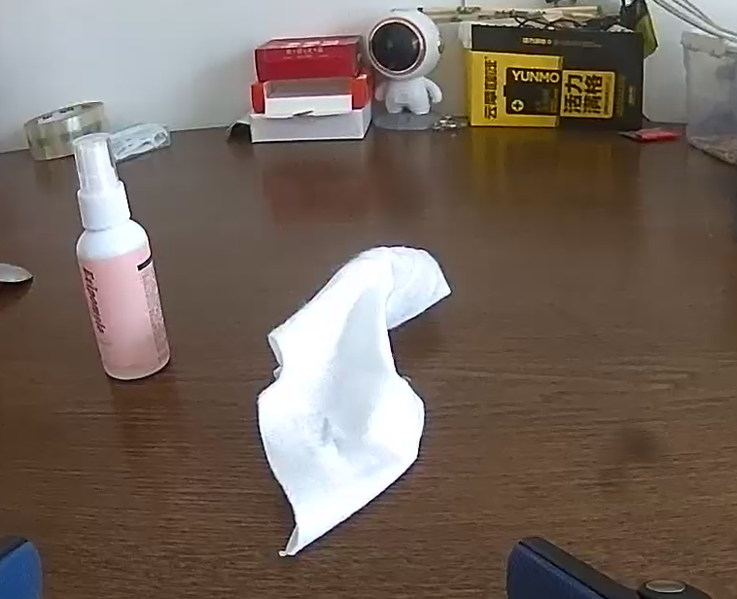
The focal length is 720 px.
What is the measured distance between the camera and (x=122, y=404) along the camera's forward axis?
0.32 m

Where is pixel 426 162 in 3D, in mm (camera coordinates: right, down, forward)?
(53, -123, 646)

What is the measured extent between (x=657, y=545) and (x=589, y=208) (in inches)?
13.55

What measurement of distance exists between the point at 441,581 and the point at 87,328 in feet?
0.85

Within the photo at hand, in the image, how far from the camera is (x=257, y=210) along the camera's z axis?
55.2cm

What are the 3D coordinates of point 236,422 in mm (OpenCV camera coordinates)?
(-56, 52, 301)

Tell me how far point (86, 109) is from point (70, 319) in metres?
0.50

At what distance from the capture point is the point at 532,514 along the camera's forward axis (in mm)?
244

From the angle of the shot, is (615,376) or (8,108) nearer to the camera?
(615,376)

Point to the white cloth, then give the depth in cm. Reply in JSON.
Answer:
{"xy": [352, 398], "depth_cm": 27.0}

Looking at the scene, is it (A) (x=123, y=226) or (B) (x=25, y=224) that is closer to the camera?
(A) (x=123, y=226)

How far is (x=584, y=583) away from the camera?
10.1cm

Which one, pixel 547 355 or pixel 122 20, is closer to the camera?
pixel 547 355

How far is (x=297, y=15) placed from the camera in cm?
78.5

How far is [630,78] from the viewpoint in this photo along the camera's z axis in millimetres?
726

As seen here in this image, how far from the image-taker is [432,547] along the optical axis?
23.2 centimetres

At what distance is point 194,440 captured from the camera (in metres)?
0.29

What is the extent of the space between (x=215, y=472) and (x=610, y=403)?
17.2cm

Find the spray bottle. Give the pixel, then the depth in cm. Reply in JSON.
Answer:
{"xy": [118, 281], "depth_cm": 31.0}
